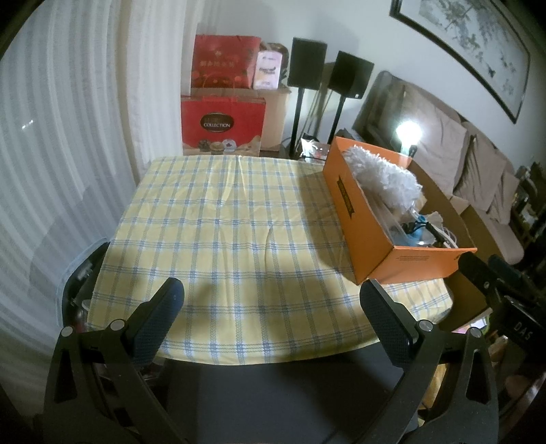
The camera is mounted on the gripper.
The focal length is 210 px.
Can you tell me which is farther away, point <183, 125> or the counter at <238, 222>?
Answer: point <183, 125>
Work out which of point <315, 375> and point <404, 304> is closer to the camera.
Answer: point <315, 375>
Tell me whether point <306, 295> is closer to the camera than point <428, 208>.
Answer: yes
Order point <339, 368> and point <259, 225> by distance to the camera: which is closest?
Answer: point <339, 368>
